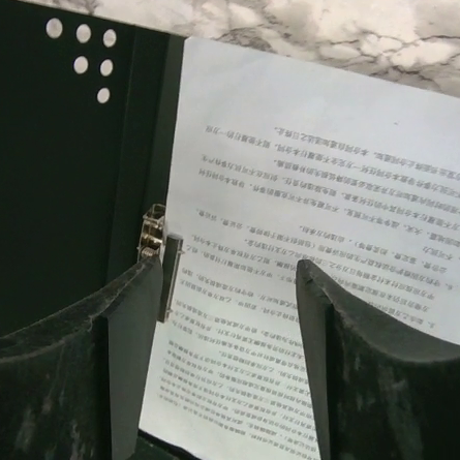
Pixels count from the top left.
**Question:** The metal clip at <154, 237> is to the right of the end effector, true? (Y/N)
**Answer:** N

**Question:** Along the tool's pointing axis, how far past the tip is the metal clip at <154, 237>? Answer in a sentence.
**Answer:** Moving straight along its axis, the tool tip reaches the level of the metal clip at <154, 237> after 0.080 m.

